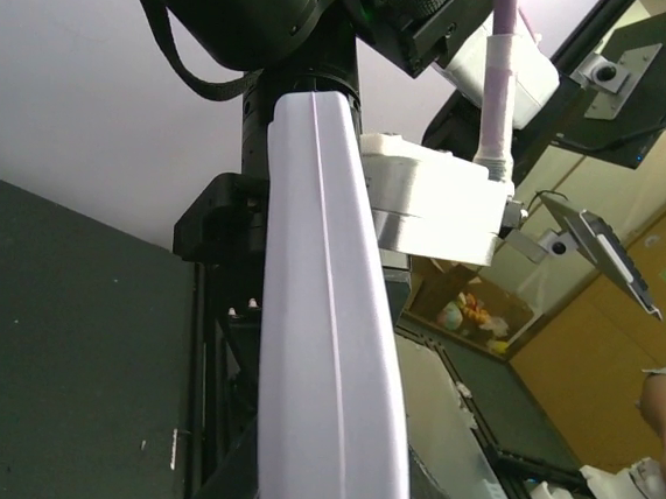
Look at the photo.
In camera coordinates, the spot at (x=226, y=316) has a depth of 7.5 inches.
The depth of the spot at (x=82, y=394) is 16.2 inches.
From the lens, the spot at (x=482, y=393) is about 119.7 inches away.
